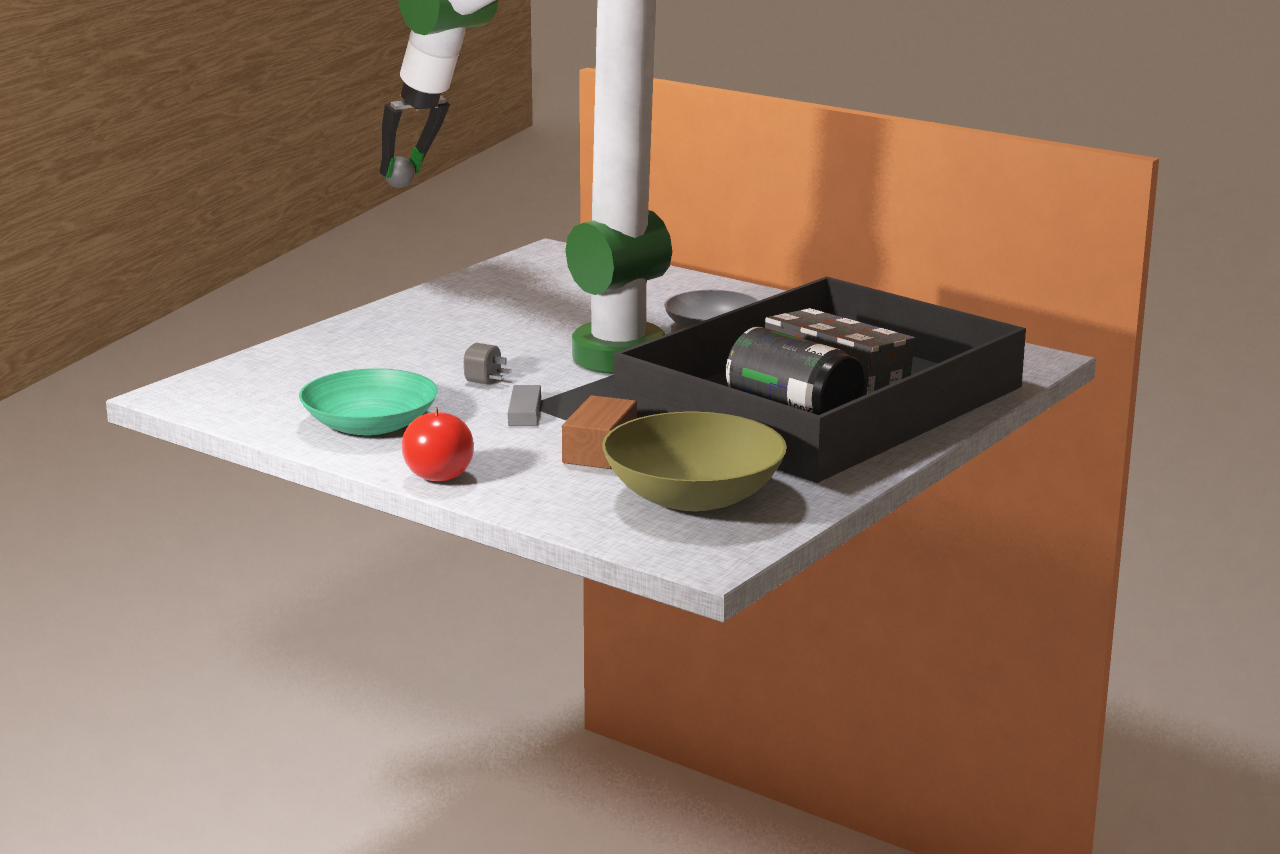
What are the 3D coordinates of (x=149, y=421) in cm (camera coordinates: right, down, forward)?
(-57.2, -0.6, 244.3)

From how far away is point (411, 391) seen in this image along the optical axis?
8.033 feet

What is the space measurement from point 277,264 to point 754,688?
10.032 feet

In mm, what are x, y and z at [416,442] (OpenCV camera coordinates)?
(-237, 16, 2219)

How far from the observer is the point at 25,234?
4927 mm

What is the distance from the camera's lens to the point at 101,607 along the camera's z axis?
392.9 centimetres

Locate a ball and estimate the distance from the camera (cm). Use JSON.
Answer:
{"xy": [401, 173], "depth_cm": 284.9}

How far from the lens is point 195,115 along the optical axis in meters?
5.51

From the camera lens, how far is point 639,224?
252.6 cm

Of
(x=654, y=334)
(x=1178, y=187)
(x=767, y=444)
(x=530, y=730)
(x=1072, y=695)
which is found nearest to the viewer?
(x=767, y=444)

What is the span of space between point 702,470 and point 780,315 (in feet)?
1.17

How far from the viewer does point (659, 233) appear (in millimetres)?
2552

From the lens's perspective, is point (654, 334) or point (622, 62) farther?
point (654, 334)

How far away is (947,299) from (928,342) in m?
0.26

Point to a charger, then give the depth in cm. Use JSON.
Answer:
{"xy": [484, 363], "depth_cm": 250.9}

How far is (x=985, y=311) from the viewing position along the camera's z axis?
2.82 metres

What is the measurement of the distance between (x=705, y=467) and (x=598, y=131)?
465 millimetres

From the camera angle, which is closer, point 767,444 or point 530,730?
point 767,444

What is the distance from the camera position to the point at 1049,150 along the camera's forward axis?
269.0cm
